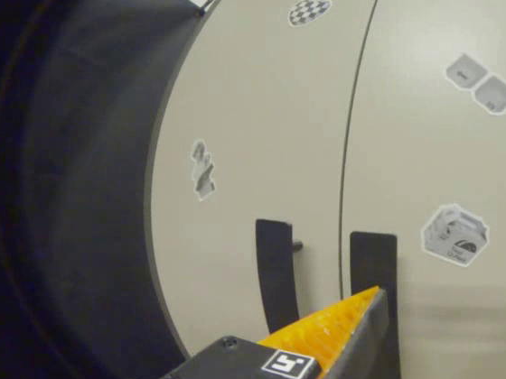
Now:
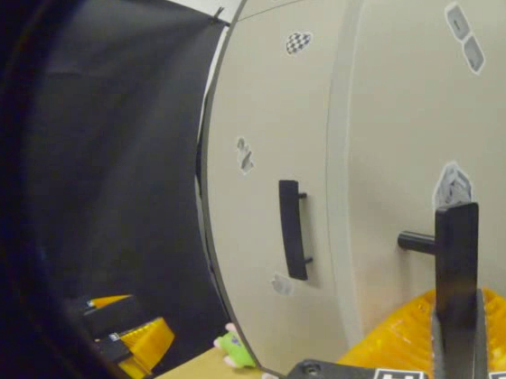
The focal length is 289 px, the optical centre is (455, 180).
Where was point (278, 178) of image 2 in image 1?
[257, 216]
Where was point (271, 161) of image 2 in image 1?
[245, 184]
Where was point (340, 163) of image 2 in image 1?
moved
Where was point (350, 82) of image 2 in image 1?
moved
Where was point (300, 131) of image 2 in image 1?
[298, 138]
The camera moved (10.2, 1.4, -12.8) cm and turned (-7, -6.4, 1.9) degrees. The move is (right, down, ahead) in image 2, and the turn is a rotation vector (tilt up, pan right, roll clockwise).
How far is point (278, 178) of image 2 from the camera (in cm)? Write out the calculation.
Match in image 1: (257, 216)
Lens distortion: too large to triangulate
Estimated depth ≈ 34.3 cm
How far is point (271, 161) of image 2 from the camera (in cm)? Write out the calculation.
Match in image 1: (245, 184)
Lens distortion: too large to triangulate
Estimated depth ≈ 34.3 cm
